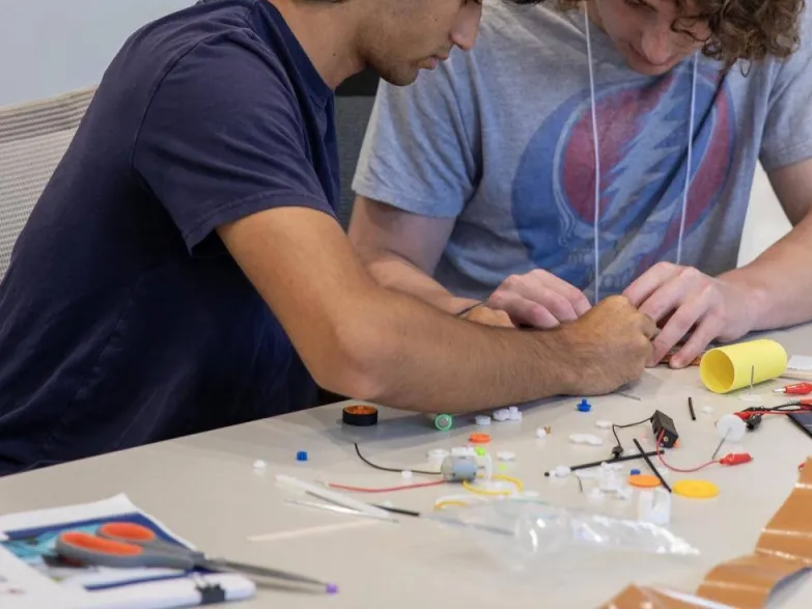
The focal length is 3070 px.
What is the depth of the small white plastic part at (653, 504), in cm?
234.6
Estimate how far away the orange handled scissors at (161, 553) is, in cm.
224.0
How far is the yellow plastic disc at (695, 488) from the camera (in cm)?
240.0
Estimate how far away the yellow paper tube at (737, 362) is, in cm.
263.6
